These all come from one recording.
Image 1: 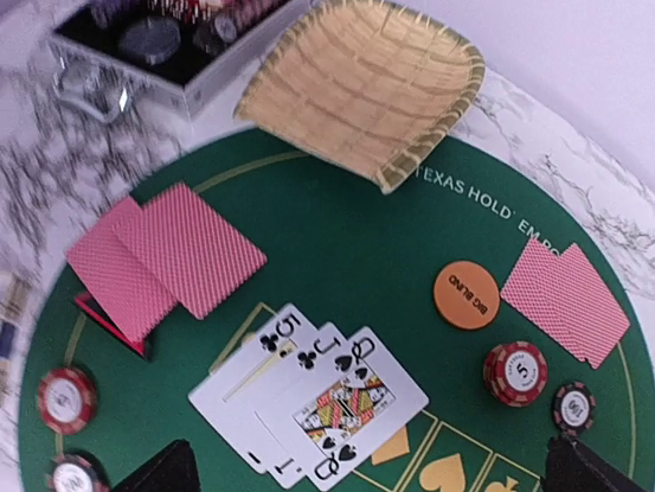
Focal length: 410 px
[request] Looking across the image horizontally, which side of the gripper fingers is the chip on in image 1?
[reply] left
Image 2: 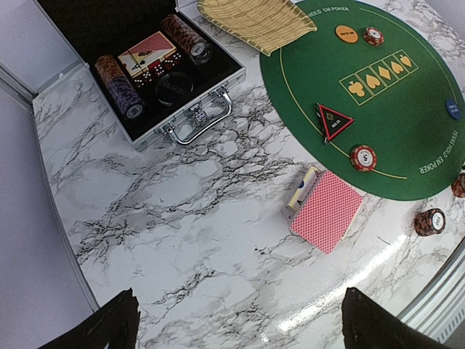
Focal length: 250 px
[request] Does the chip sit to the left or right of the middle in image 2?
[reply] right
